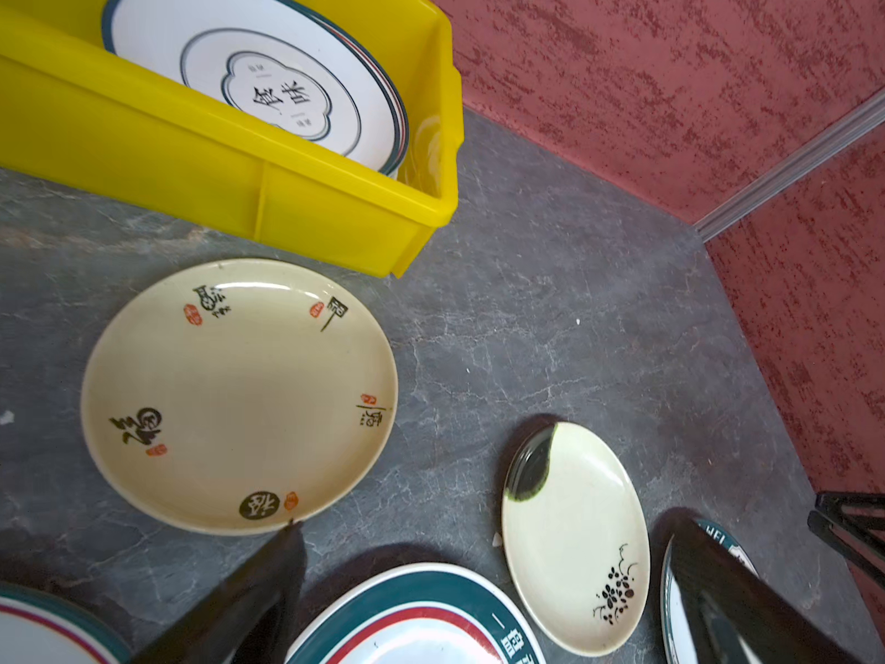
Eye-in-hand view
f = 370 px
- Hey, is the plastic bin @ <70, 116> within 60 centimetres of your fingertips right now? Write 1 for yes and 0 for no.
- 1
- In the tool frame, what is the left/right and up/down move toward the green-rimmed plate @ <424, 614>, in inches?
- 1.4 inches left, 5.8 inches down
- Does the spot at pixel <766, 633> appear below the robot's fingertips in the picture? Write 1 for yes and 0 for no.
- 1
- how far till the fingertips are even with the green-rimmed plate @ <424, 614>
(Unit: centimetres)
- 6.3 centimetres
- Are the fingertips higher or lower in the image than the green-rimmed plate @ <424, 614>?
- higher
